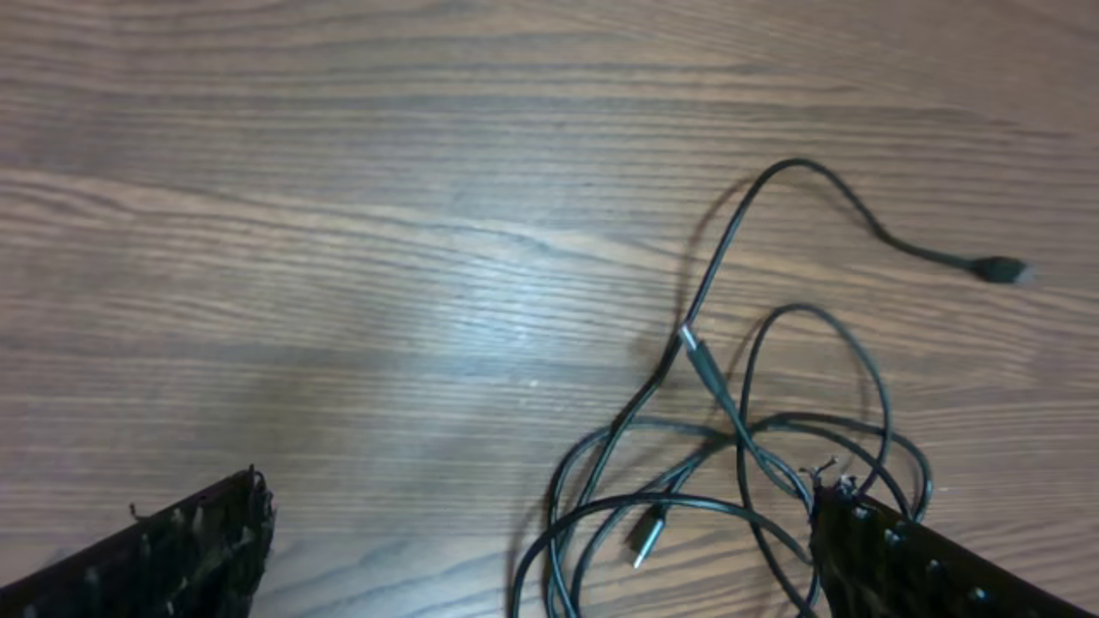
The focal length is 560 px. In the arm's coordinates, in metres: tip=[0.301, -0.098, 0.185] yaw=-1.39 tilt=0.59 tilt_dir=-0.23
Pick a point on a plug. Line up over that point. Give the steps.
Plug: pixel (646, 531)
Spot straight below the gripper: (446, 406)
Error right in the picture ≈ 0.108 m
Error up in the picture ≈ -0.069 m
Picture right, in the arm's axes = (cos(yaw), sin(yaw)) = (cos(-1.39), sin(-1.39)) = (0.180, -0.984)
Picture up, in the arm's axes = (-sin(yaw), cos(yaw)) = (0.984, 0.180)
Move = error right · picture right + error up · picture up = 0.108 · (0.180, -0.984) + (-0.069) · (0.984, 0.180) = (-0.048, -0.119) m
Goal = tip + move = (0.301, -0.098) + (-0.048, -0.119) = (0.253, -0.217) m
Distance to move = √((-0.048)² + (-0.119)²) = 0.128 m
Lined up to begin with (within 0.02 m)? 0.128 ≥ 0.02, so no
